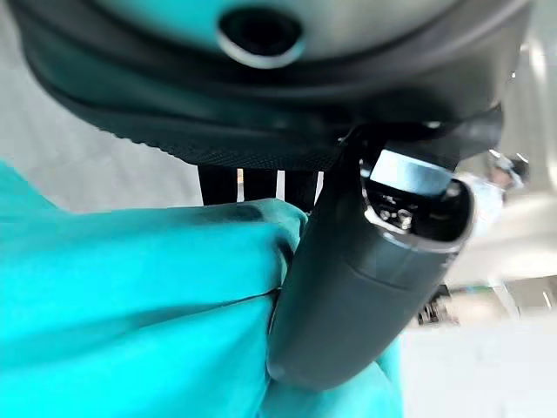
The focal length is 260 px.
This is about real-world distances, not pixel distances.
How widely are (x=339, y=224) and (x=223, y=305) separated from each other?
43 mm

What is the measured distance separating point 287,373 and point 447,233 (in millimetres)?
59

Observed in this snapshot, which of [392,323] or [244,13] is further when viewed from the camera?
[392,323]

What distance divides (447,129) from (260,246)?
56 mm

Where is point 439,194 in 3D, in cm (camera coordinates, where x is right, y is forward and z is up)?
(3.5, 6.3, 0.6)

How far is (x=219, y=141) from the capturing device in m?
0.065

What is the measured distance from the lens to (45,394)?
0.063m

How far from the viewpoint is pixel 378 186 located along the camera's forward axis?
6.2 centimetres

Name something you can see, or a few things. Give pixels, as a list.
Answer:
- teal garment (130, 305)

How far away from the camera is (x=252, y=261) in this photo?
0.079 m

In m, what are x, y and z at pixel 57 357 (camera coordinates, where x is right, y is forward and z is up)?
(-0.059, 0.066, -0.035)

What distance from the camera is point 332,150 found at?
0.069 m

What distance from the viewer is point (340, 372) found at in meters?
0.076

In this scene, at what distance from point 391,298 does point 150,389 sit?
68 millimetres

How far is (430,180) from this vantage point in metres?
0.061

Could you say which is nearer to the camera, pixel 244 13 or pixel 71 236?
pixel 244 13

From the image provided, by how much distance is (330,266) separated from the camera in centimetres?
6.5
